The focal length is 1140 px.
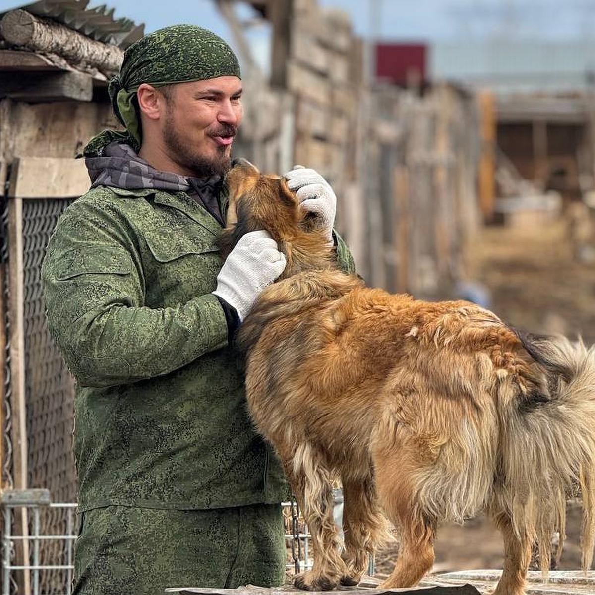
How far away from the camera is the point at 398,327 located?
3348mm

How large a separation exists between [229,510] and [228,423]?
28cm

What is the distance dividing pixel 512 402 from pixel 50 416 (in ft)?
9.31

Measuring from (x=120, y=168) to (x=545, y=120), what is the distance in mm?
26940

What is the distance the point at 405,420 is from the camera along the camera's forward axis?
322 centimetres

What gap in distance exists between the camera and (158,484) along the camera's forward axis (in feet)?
11.5

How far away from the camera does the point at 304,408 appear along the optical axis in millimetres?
3412

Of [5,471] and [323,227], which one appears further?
[5,471]

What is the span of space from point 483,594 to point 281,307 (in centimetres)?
116

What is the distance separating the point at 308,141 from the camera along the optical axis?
452 inches

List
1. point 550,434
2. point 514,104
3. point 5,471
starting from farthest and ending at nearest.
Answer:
point 514,104 > point 5,471 > point 550,434

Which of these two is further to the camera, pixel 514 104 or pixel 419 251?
pixel 514 104

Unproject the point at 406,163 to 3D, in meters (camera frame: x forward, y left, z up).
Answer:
(17.09, -1.64, 2.01)

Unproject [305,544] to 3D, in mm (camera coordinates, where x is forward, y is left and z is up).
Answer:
(4539, -33, -983)

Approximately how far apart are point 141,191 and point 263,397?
2.47 ft

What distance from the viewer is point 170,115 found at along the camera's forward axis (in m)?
3.57

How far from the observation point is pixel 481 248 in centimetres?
2509

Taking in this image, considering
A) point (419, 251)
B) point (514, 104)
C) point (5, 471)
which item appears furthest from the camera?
point (514, 104)

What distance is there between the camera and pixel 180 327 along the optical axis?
3277mm

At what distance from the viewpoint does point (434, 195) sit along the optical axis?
19344mm

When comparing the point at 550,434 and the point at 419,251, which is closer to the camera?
the point at 550,434

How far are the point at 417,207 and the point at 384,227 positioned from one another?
2414mm

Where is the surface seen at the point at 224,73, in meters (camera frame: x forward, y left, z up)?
(3.60, 0.23, 0.71)
